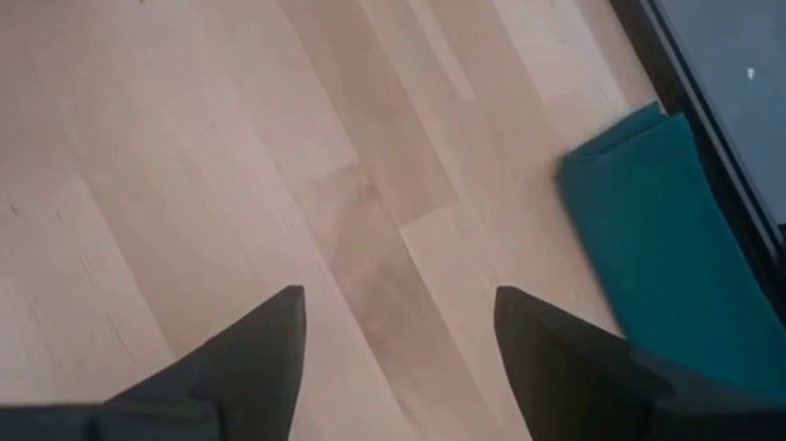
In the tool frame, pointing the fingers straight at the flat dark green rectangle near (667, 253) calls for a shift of 203 mm to the right and 67 mm down.
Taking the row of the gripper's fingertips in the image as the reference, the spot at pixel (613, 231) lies above it.
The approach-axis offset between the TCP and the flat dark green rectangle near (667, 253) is 202 mm.
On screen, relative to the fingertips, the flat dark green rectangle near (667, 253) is higher.
